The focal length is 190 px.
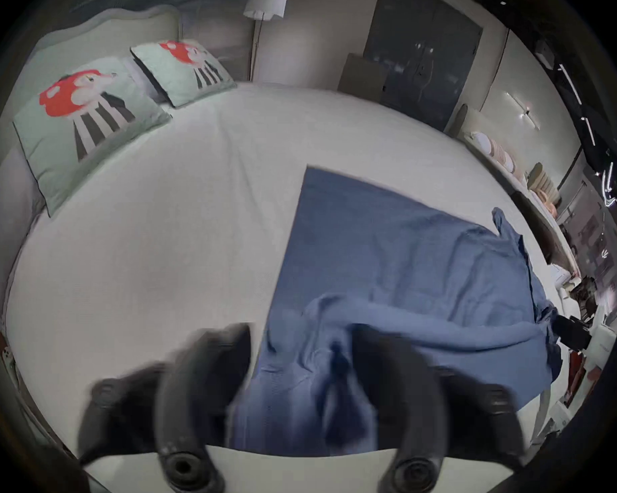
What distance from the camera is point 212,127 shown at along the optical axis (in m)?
0.340

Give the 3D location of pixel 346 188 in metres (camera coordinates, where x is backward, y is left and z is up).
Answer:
(-0.259, -0.053, 0.082)

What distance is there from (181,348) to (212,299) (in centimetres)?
5.1

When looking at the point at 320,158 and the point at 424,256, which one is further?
the point at 320,158

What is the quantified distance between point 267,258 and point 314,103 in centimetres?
66.5

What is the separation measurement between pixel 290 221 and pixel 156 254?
15.1 centimetres

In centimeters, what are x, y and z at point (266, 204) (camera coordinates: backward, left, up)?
(-21.7, 4.9, 5.0)

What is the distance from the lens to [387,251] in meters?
0.205

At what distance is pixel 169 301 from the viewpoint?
5.31 inches

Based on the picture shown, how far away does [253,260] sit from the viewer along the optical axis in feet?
0.567

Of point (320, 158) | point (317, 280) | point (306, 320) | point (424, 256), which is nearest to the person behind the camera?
point (306, 320)

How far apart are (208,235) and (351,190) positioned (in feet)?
0.635

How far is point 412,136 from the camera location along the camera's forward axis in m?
0.556

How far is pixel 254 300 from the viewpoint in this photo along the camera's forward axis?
0.152 m

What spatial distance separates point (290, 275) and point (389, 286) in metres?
0.100

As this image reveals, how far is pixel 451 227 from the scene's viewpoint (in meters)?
0.257

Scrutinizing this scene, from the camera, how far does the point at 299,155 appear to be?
294 mm

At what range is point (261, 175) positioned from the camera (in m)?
0.247

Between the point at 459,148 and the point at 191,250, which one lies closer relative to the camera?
the point at 191,250

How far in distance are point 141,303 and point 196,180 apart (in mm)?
175

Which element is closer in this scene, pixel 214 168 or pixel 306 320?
pixel 306 320

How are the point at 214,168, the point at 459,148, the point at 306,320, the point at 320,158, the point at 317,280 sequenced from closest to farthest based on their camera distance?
the point at 306,320 → the point at 317,280 → the point at 214,168 → the point at 320,158 → the point at 459,148

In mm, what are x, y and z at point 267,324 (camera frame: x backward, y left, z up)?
(-142, 32, -63)
